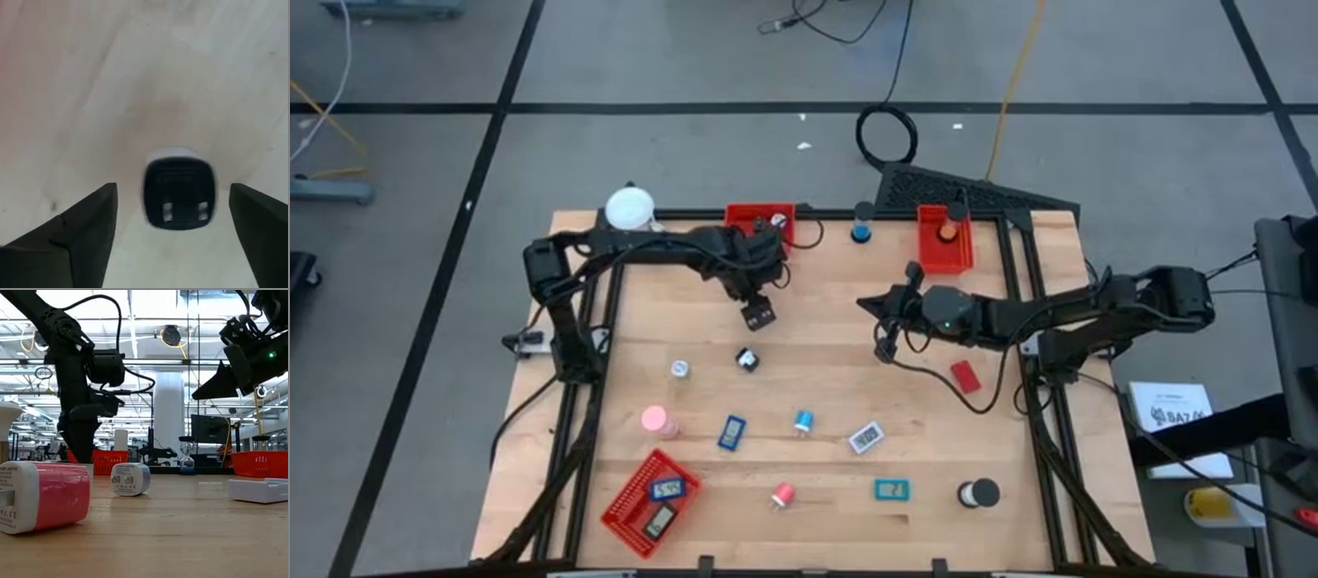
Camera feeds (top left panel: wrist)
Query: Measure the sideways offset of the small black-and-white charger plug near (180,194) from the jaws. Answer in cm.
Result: Right by 0.3 cm.
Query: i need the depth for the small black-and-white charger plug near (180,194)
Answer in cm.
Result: ~10.8 cm.
